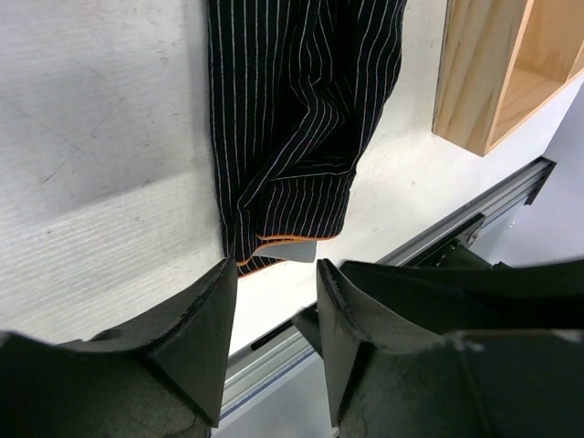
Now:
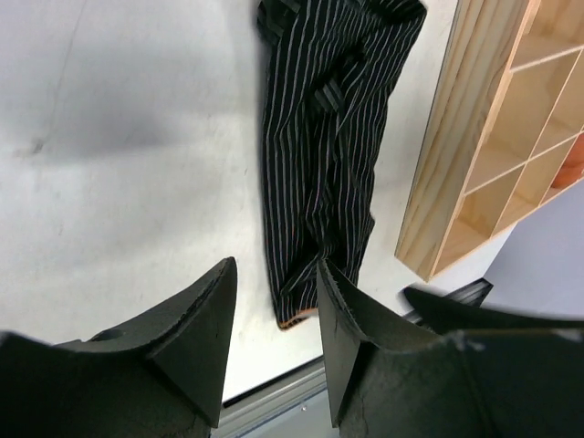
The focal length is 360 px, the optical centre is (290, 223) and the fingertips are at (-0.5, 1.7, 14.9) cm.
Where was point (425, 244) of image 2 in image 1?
[475, 100]
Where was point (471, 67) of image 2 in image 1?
out of view
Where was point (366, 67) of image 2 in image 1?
out of view
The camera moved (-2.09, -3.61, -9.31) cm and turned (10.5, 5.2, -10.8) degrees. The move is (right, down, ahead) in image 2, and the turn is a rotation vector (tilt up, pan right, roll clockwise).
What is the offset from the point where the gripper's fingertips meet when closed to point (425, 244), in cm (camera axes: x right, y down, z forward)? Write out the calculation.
In image 1: (475, 100)
Lens distortion: small
Corrected for the turn = (475, 100) rotated by (-10.5, -5.2, 10.8) degrees = (442, 204)
Disparity in y = 204 - 244 = -40 px
Pixels from centre = 204 - 223 = -19 px
Depth = (focal length * move down - pixels from centre * move ahead) / disparity = (360 * (-3.61) - (-19) * (-9.31)) / (-40) = (-1299.6 - 176.89) / (-40) = -1476.49 / (-40) = 36.9 cm
Right of the camera = (x - centre x) * depth / focal length = (425 - 290) * 36.9 / 360 = 13.8 cm
Down from the camera = (y - centre y) * depth / focal length = (244 - 223) * 36.9 / 360 = 2.2 cm
From the fingertips = (right, down, depth) - fingertips = (13.8, 2.2, 36.9) - (-0.5, 1.7, 14.9) = (14.3, 0.5, 22.0) cm
Between the fingers? no
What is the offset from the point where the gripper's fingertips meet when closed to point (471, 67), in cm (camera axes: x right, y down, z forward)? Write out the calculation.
In image 1: out of view, so can't triangulate
Depth by eye ≈ 26.2 cm
Right of the camera ≈ 13.4 cm
Down from the camera ≈ -11.5 cm
From the fingertips = (right, down, depth) - fingertips = (13.4, -11.5, 26.2) - (-0.5, 1.7, 14.9) = (13.9, -13.2, 11.3) cm
Between the fingers? no
